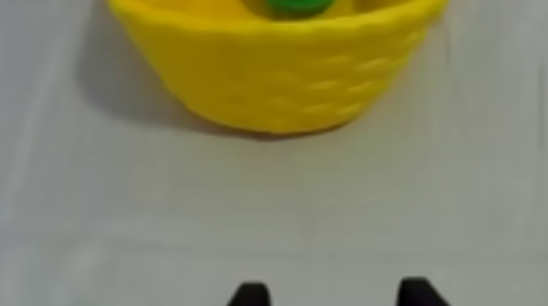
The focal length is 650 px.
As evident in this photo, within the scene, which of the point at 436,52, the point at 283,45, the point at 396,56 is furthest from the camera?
the point at 436,52

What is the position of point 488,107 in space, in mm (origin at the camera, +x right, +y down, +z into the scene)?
(149, -32, 433)

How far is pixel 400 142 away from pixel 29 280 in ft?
0.831

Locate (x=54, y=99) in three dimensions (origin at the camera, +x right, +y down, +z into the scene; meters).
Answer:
(-0.159, -0.040, 0.448)

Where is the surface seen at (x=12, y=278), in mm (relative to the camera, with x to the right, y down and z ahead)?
(-164, 76, 375)

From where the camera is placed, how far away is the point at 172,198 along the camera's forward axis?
40.2 centimetres

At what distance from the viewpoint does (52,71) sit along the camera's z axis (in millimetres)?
462

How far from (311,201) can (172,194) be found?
0.087m

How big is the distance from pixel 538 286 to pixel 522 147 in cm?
10.1

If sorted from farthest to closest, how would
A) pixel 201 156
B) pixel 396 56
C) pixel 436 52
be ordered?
1. pixel 436 52
2. pixel 201 156
3. pixel 396 56

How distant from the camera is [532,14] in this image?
0.483 meters

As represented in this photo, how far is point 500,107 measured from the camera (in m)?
0.433

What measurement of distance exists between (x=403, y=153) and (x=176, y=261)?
16.0 cm

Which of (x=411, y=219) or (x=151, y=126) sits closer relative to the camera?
(x=411, y=219)

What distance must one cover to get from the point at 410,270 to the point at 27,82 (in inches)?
11.97

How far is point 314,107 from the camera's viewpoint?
0.383m

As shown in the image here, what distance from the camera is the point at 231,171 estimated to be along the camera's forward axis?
412 millimetres

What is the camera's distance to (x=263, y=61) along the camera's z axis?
1.105ft

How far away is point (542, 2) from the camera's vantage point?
1.607ft

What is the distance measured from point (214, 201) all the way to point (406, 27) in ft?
0.521

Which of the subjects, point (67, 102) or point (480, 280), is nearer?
point (480, 280)

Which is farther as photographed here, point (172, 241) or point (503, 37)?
point (503, 37)

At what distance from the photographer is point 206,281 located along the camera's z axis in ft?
1.214
